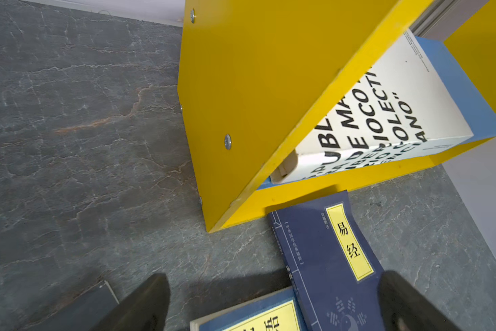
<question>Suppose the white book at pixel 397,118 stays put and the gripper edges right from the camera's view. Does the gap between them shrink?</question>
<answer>yes</answer>
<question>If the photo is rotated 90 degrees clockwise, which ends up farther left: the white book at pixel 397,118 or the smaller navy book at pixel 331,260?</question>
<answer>the smaller navy book</answer>
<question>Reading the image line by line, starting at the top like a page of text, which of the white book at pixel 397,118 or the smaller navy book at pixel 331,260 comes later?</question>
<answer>the smaller navy book</answer>
